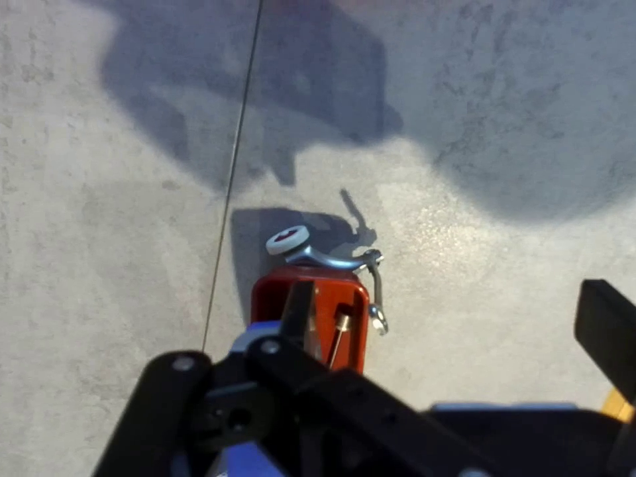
Query: Where along the depth axis is point (370, 346), counting from the camera?
Result: I'd estimate 26.1 centimeters.
Query: Say the depth of point (550, 119).
Result: Maybe 21.5 centimeters.
Query: Is it the case that point (61, 317) lies farther from the camera than point (310, 273)? Yes or no?
Result: Yes
Query: What depth would a depth sensor at the camera report for point (340, 207)?
Result: 23.9 centimeters from the camera.
Query: Point (550, 119) and point (513, 306): distance?
Result: Roughly 9.5 centimeters in a straight line.
Query: Could you estimate how far point (513, 306) is from the camera?
Result: Estimated at 24.6 centimeters.
Query: What's the range from the camera to point (482, 244)?
Result: Its depth is about 23.7 centimeters.
